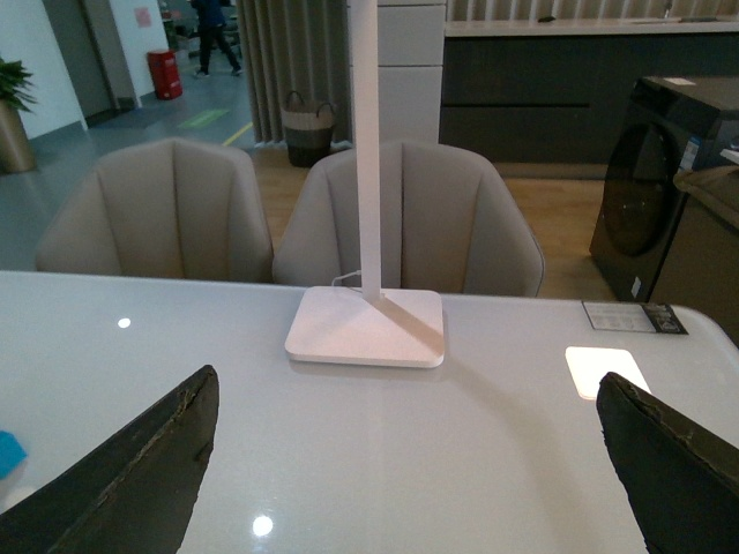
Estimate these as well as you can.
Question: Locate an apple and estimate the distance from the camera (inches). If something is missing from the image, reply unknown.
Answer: unknown

